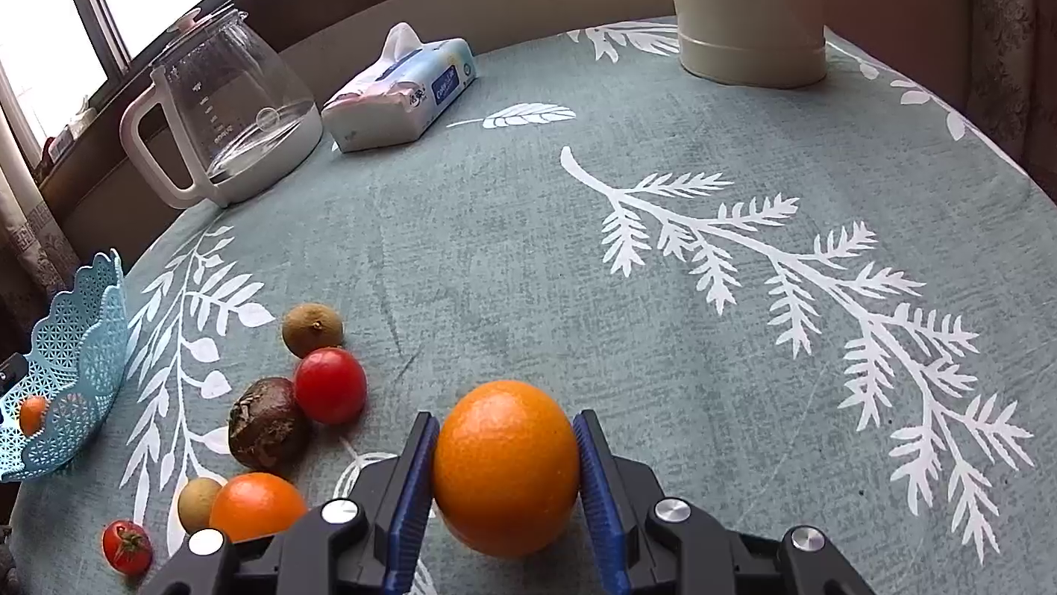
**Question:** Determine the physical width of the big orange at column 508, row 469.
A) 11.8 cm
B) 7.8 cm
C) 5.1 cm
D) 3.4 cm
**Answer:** D

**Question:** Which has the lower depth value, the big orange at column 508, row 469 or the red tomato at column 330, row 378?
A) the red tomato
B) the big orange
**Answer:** B

